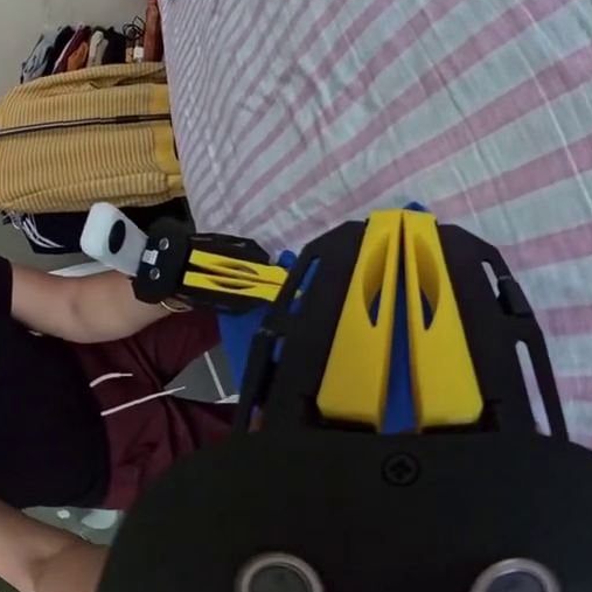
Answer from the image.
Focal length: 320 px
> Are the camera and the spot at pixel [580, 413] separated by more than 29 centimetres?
no
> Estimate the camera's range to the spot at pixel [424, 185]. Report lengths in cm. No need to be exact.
Roughly 19 centimetres.
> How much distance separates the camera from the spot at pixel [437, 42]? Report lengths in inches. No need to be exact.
Estimated at 5 inches.
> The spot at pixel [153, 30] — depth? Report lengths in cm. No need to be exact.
I'd estimate 99 centimetres.
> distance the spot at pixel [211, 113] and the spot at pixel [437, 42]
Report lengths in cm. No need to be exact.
I get 49 centimetres.
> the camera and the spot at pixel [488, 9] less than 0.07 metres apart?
no
